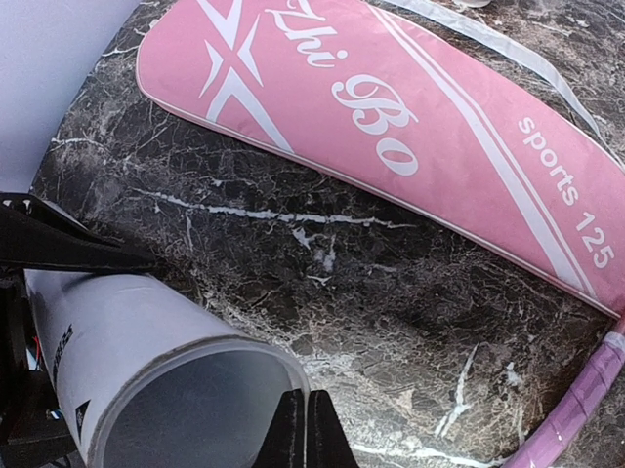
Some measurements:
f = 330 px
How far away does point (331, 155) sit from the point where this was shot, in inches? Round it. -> 10 in.
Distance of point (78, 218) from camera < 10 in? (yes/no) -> No.
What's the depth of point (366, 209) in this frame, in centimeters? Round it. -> 25 cm.
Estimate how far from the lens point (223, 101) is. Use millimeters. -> 297 mm.
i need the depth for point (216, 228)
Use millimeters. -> 282 mm.
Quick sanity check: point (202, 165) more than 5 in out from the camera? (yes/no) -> Yes.
